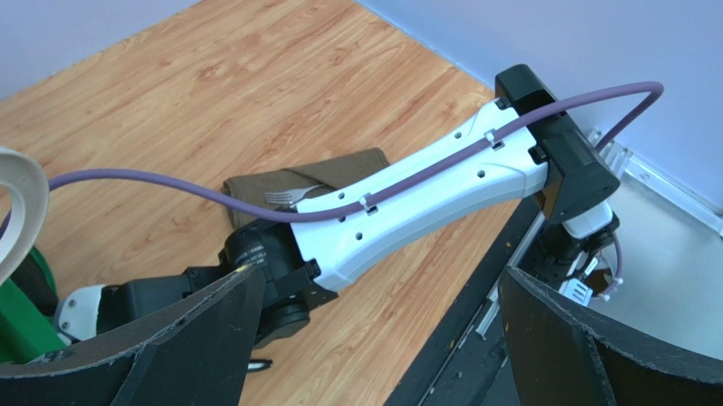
1. What is the depth value of pixel (421, 43)?
[1] 235.0 centimeters [2] 370.9 centimeters [3] 148.9 centimeters [4] 94.3 centimeters
4
2. In this picture, how far from the camera is pixel (423, 140)?
[1] 76.0 centimeters [2] 44.7 centimeters
1
3. How far is it from pixel (423, 140) over to pixel (393, 75)?
[1] 11.0 centimeters [2] 15.8 centimeters [3] 22.7 centimeters
2
4. I'm trying to tell which is farther from the camera, pixel (323, 256) or pixel (393, 75).
[1] pixel (323, 256) [2] pixel (393, 75)
2
5. closer one? pixel (720, 228) / pixel (467, 328)
[1] pixel (720, 228) [2] pixel (467, 328)
2
6. Please estimate how far pixel (421, 43) lies from pixel (476, 4).
[1] 11.2 centimeters [2] 15.9 centimeters [3] 22.7 centimeters [4] 32.3 centimeters
2
7. Under 34 centimeters from the camera, pixel (476, 4)?
[1] No [2] Yes
1
8. I want to know how far pixel (467, 328) is from pixel (323, 256).
[1] 36.0 centimeters [2] 67.2 centimeters
1
